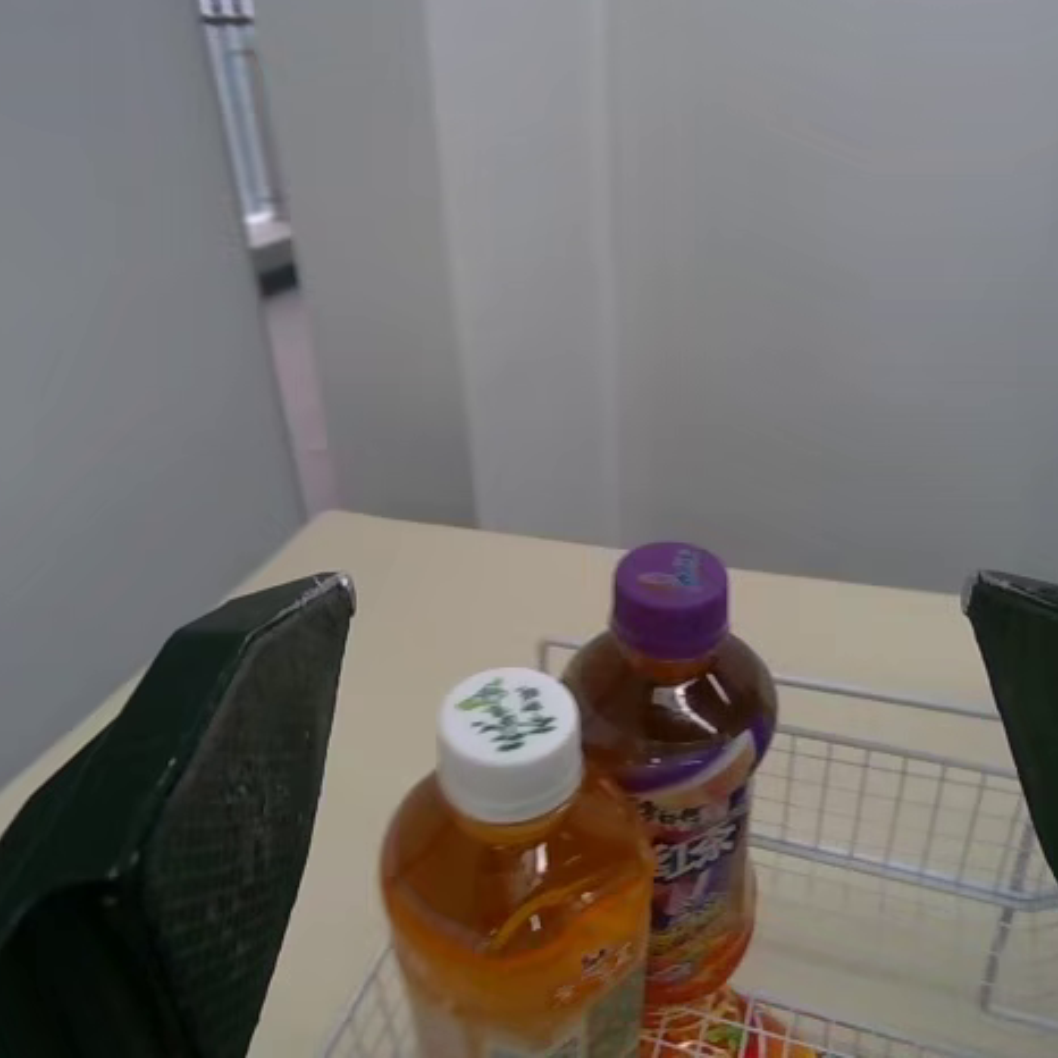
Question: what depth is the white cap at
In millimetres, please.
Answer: about 171mm

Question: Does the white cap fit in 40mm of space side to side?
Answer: yes

